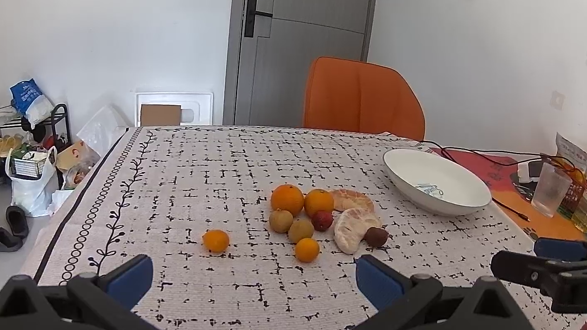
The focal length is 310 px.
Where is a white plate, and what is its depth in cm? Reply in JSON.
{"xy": [442, 186], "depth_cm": 49.0}
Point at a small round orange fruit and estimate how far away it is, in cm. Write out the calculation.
Position in the image: (285, 197)
Edge pixels: (271, 193), (303, 204)
Size in pixels = sqrt((303 - 271)**2 + (204 - 193)**2) = 34 px
True size ~ 4.1 cm
Depth = focal length * true size / size in pixels = 310 * 4.1 / 34 = 37.4 cm
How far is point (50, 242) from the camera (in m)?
0.28
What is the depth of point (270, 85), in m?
1.82
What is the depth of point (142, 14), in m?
1.50
